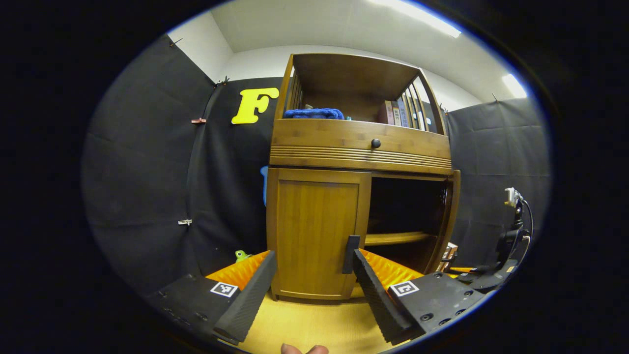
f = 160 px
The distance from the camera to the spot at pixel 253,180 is 854 mm.
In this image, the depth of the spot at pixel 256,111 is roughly 863 mm.
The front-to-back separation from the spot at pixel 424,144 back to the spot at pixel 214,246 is 459 mm.
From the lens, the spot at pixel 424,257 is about 400 mm away.
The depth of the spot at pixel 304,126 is 420 mm.
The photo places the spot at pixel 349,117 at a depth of 704 mm.
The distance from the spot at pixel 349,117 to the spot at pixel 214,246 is 1234 mm.
